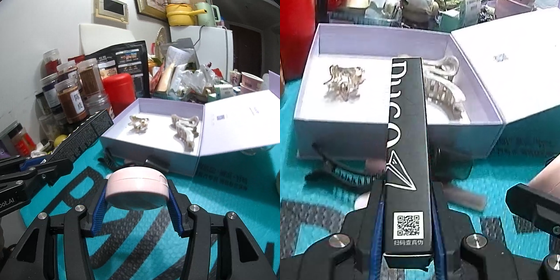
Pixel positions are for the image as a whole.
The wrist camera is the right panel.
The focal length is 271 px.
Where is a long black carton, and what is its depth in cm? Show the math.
Pixel: (408, 147)
Opposite edges: (386, 163), (428, 163)
Size in the image = 428 - 386 = 42 px
Physical size ≈ 1.7 cm
Depth = focal length * physical size / size in the image = 271 * 1.7 / 42 = 11.0 cm
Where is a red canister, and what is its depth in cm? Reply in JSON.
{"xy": [290, 15], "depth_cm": 31.1}
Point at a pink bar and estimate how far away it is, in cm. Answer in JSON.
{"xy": [461, 197], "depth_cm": 26.1}
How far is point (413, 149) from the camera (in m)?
0.116
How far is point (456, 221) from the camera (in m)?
0.091
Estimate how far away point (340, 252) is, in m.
0.074
